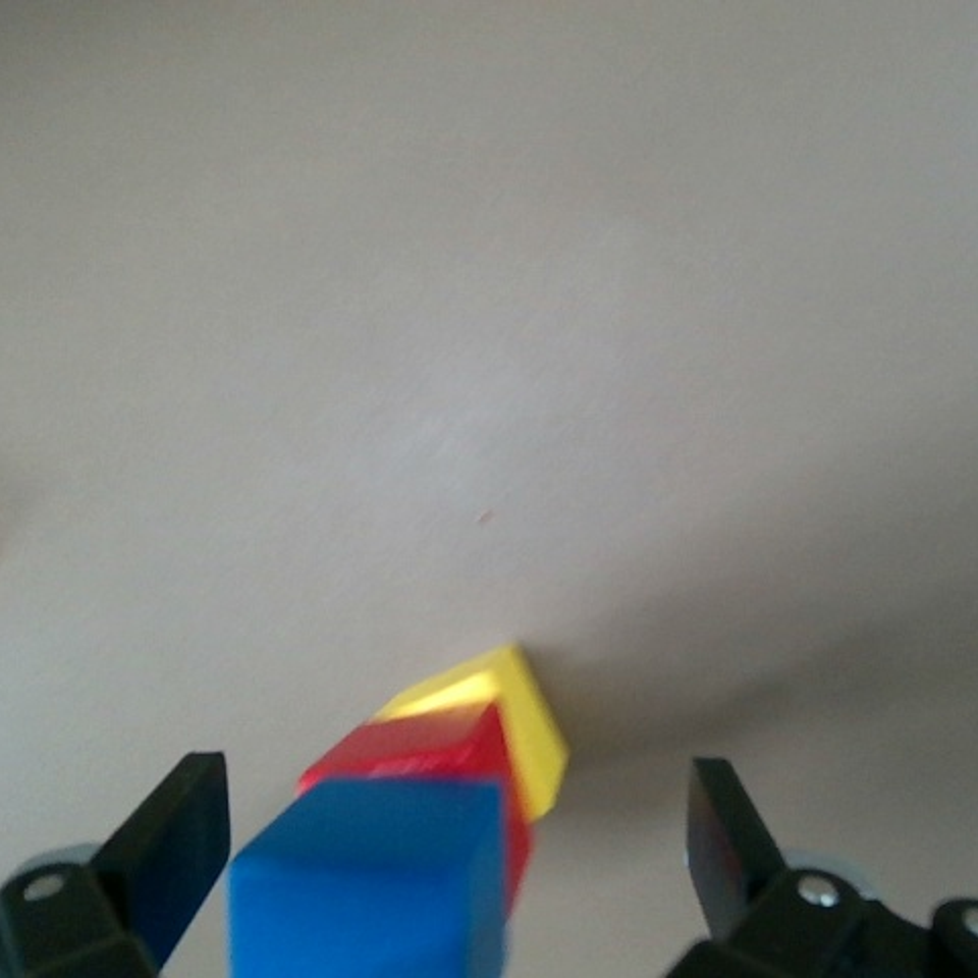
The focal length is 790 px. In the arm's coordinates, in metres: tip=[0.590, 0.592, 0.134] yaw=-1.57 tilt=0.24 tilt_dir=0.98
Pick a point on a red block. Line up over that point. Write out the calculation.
Red block: pixel (457, 742)
Going straight down, the gripper lands at: (559, 654)
Error right in the picture ≈ -0.016 m
Error up in the picture ≈ -0.007 m
Picture right, in the arm's axes = (cos(yaw), sin(yaw)) = (cos(-1.57), sin(-1.57)) = (0.001, -1.000)
Picture up, in the arm's axes = (-sin(yaw), cos(yaw)) = (1.000, 0.001)
Move = error right × picture right + error up × picture up = -0.016 × (0.001, -1.000) + (-0.007) × (1.000, 0.001) = (-0.007, 0.016) m
New position = tip + move = (0.590, 0.592) + (-0.007, 0.016) = (0.583, 0.608) m
Length of the move = √((-0.007)² + 0.016²) = 0.017 m
Lined up before the move (within 0.02 m)? 0.017 < 0.02, so yes
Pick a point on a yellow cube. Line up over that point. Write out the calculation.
Yellow cube: pixel (498, 677)
Going straight down, the gripper lands at: (559, 654)
Error right in the picture ≈ -0.018 m
Error up in the picture ≈ -0.002 m
Picture right, in the arm's axes = (cos(yaw), sin(yaw)) = (cos(-1.57), sin(-1.57)) = (0.001, -1.000)
Picture up, in the arm's axes = (-sin(yaw), cos(yaw)) = (1.000, 0.001)
Move = error right × picture right + error up × picture up = -0.018 × (0.001, -1.000) + (-0.002) × (1.000, 0.001) = (-0.002, 0.018) m
New position = tip + move = (0.590, 0.592) + (-0.002, 0.018) = (0.588, 0.610) m
Length of the move = √((-0.002)² + 0.018²) = 0.018 m
Lined up before the move (within 0.02 m)? 0.018 < 0.02, so yes
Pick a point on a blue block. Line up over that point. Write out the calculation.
Blue block: pixel (375, 881)
Going straight down, the gripper lands at: (559, 654)
Error right in the picture ≈ -0.012 m
Error up in the picture ≈ -0.012 m
Picture right, in the arm's axes = (cos(yaw), sin(yaw)) = (cos(-1.57), sin(-1.57)) = (0.001, -1.000)
Picture up, in the arm's axes = (-sin(yaw), cos(yaw)) = (1.000, 0.001)
Move = error right × picture right + error up × picture up = -0.012 × (0.001, -1.000) + (-0.012) × (1.000, 0.001) = (-0.012, 0.012) m
New position = tip + move = (0.590, 0.592) + (-0.012, 0.012) = (0.578, 0.604) m
Length of the move = √((-0.012)² + 0.012²) = 0.017 m
Lined up before the move (within 0.02 m)? 0.017 < 0.02, so yes
